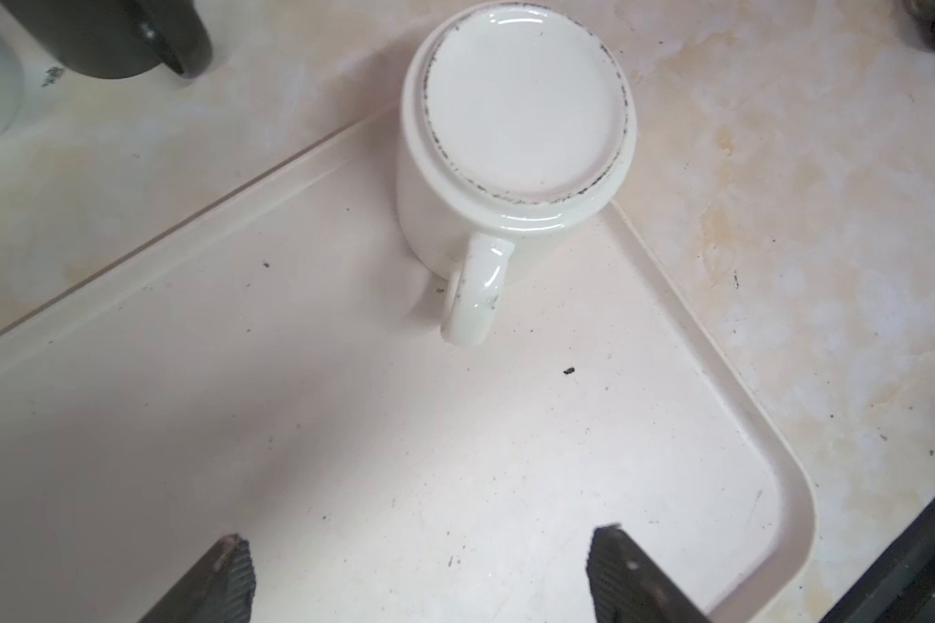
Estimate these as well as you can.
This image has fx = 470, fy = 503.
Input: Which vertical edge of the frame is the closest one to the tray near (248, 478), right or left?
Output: left
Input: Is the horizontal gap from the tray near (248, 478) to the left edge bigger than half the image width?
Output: no
